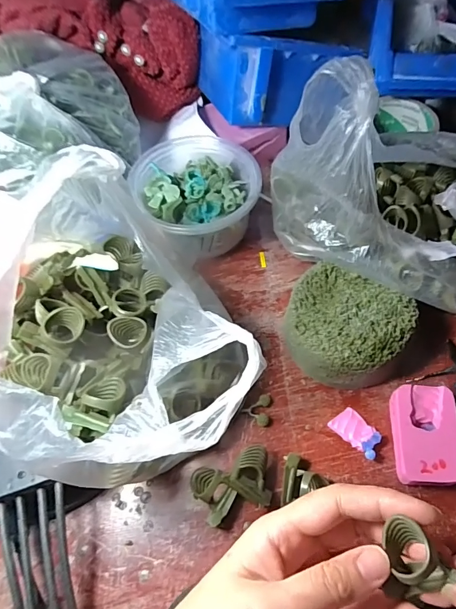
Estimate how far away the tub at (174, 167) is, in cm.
38.0
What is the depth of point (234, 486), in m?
0.274
